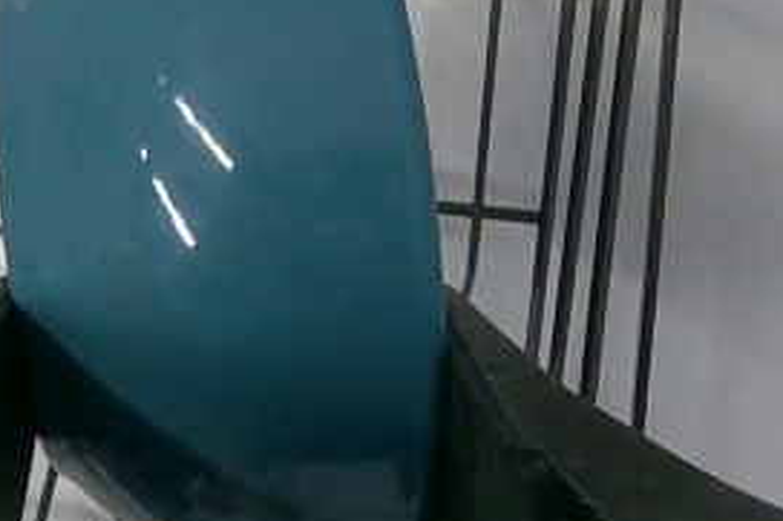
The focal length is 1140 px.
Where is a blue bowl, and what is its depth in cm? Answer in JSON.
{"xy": [202, 64], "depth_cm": 11.7}
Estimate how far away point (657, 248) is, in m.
0.284
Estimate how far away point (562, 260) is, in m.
0.288
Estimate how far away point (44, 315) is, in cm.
12.9
